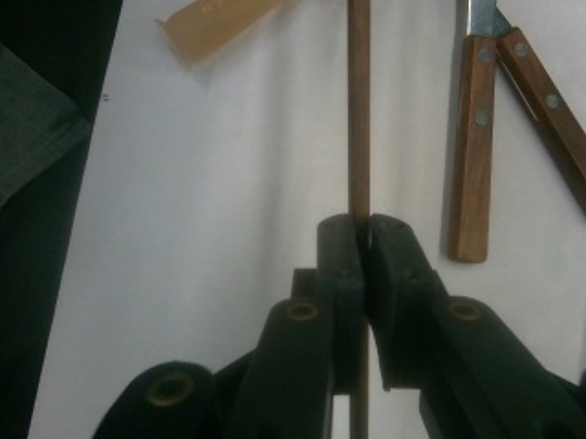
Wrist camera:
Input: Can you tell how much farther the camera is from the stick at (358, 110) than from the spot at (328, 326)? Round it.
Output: around 3 centimetres
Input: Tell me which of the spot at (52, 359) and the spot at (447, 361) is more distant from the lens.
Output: the spot at (52, 359)
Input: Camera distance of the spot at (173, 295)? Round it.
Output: around 16 centimetres
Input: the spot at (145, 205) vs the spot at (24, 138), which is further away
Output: the spot at (24, 138)
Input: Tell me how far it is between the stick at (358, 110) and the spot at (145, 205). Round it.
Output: around 10 centimetres
